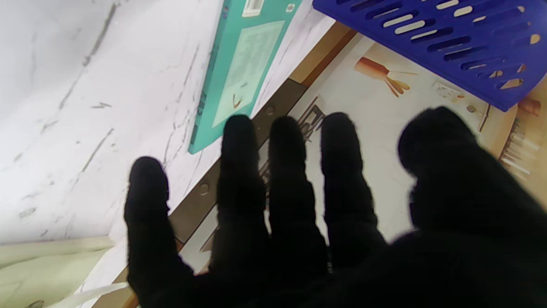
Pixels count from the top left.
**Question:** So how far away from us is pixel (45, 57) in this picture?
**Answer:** 4.3 inches

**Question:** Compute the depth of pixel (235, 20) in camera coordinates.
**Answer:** 9.1 inches

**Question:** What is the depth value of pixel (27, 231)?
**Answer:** 6.2 inches

